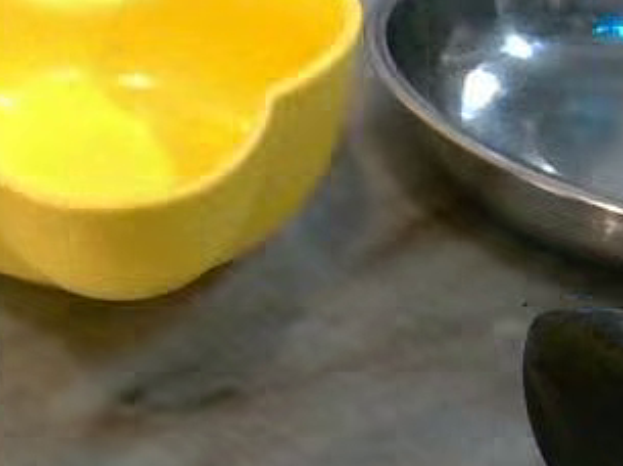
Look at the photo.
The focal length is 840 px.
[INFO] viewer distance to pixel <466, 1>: 262 mm.
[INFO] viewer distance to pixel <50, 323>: 172 mm.
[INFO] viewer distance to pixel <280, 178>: 151 mm.
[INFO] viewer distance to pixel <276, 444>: 153 mm.
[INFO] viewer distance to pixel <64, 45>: 221 mm.
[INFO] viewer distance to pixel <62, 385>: 159 mm.
